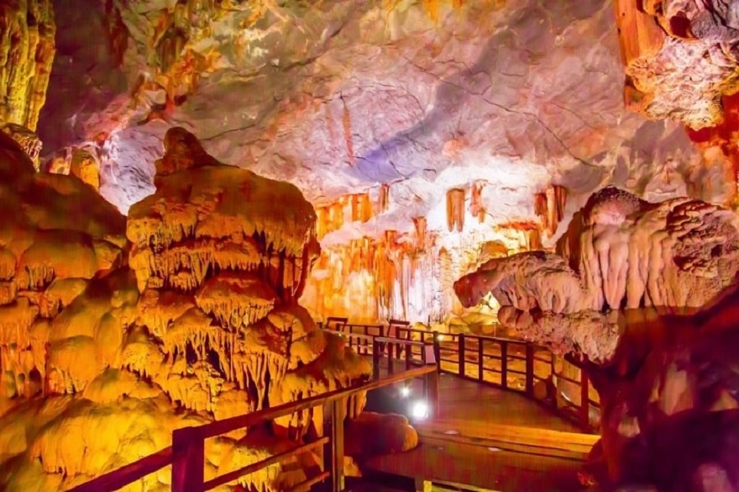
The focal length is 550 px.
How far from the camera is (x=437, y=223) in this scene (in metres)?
15.8

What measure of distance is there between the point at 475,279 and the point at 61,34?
10151 millimetres

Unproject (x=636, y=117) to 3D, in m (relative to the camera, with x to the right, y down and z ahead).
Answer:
(4.81, -2.32, 9.88)

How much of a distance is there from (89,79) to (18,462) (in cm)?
784

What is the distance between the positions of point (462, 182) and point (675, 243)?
34.1 feet

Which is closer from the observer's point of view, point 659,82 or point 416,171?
point 659,82

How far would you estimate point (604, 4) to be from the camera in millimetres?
7758

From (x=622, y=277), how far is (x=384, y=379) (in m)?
2.52

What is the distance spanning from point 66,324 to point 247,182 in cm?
251

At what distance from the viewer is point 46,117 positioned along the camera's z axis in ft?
38.1

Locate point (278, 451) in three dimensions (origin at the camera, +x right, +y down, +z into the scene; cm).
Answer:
(-86, 193, 516)

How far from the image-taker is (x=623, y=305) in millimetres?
3592

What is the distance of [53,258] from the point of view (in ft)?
20.5

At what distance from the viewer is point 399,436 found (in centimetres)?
567

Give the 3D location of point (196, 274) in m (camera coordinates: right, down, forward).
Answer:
(-1.84, 0.30, 5.81)

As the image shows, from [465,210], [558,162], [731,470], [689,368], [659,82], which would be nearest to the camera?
[731,470]

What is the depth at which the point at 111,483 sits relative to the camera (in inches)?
99.0

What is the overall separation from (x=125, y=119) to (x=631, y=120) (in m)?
10.2

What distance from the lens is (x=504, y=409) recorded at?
7719 millimetres

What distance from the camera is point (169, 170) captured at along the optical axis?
665 cm

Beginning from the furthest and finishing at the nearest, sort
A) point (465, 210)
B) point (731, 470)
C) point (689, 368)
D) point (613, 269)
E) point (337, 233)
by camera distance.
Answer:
point (337, 233), point (465, 210), point (613, 269), point (689, 368), point (731, 470)

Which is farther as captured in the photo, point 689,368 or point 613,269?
point 613,269

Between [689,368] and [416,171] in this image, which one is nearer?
[689,368]
